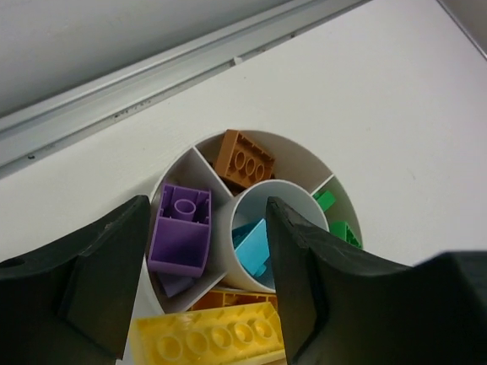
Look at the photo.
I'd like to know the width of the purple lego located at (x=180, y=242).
About 3.1 centimeters
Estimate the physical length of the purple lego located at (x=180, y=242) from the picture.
About 4.9 centimeters
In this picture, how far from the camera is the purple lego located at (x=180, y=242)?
About 18.3 centimeters
